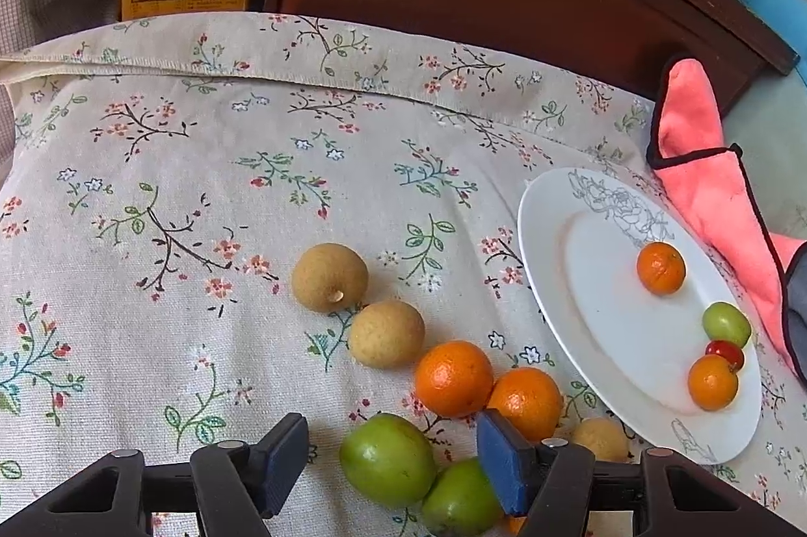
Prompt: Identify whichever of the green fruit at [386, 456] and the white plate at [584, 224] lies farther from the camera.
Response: the white plate

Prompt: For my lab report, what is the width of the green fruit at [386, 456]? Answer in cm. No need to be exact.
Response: 3 centimetres

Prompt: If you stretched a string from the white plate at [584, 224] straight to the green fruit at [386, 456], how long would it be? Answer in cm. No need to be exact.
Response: 20 centimetres

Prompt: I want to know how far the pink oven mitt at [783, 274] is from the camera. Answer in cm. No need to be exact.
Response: 31 centimetres

